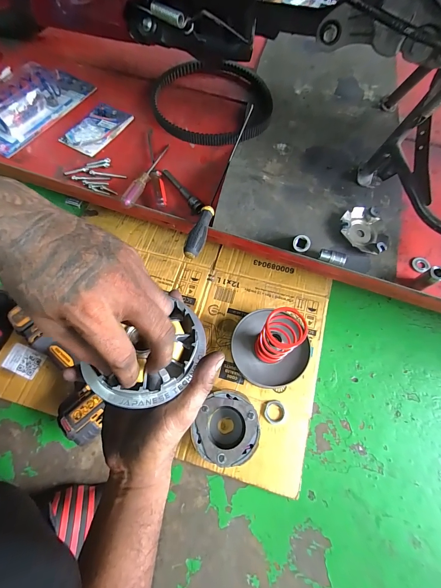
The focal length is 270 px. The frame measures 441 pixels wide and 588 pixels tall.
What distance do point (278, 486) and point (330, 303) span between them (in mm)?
352

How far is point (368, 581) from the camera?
1.335 ft

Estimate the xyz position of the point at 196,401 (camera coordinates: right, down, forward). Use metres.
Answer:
(-0.021, 0.092, 0.232)

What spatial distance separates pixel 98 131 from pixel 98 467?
66.5 cm

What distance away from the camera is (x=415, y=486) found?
1.484 feet

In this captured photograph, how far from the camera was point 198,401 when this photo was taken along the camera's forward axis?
233mm

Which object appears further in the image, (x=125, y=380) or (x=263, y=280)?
(x=263, y=280)

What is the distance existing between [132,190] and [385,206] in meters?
0.457

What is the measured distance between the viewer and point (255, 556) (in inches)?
16.65

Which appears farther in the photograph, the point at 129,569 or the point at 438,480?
the point at 438,480

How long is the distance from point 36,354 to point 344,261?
599mm

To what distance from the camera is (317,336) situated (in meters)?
0.541

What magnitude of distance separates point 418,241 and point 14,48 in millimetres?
1108

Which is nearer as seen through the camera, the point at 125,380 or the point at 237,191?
the point at 125,380

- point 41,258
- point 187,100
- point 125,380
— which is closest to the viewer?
point 41,258

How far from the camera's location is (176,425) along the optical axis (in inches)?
8.87

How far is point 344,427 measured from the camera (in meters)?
0.489

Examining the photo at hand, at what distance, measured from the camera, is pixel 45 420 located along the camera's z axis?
0.500 metres

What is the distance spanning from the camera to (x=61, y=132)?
1.964 ft

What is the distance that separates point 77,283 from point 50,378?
1.512ft

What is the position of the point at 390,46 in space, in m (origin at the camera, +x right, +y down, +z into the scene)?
(0.218, -0.318, 0.348)

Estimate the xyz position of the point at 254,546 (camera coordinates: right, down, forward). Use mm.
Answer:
(54, 397, 428)

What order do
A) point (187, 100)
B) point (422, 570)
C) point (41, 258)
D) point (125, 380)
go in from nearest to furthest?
point (41, 258)
point (125, 380)
point (422, 570)
point (187, 100)
